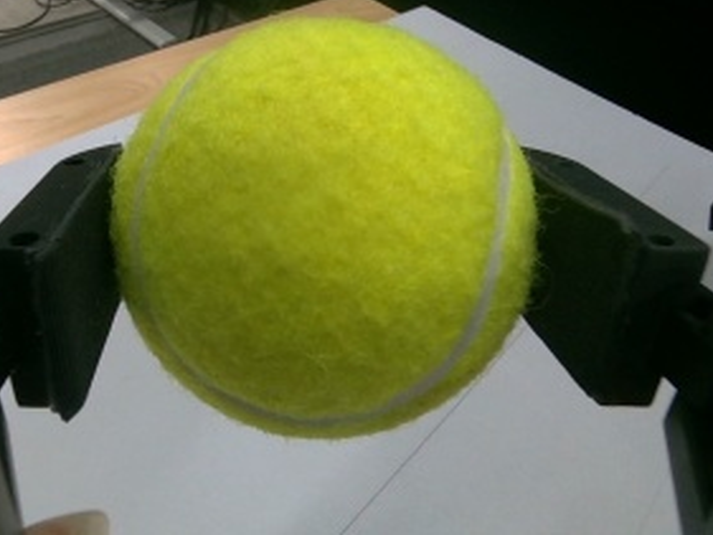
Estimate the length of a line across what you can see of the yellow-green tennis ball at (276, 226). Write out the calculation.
True span: about 6.7 cm
Edge pixels: (112, 226), (534, 226)
Span in pixels = 534 - 112 = 422 px
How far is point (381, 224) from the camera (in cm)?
7.6
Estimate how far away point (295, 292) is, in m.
0.078
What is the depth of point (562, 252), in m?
0.090
